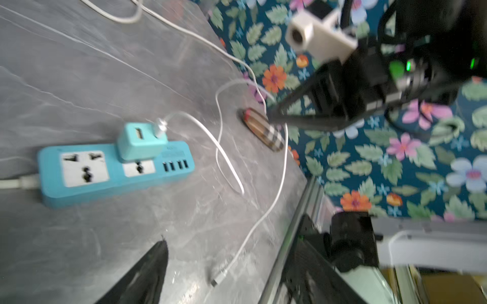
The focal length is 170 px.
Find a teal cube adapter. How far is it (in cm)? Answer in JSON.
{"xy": [142, 137], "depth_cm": 17.9}
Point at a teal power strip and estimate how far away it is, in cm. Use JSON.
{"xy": [83, 173], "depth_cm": 16.9}
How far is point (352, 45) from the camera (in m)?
0.171
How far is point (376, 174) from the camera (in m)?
0.540
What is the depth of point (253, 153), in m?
0.446
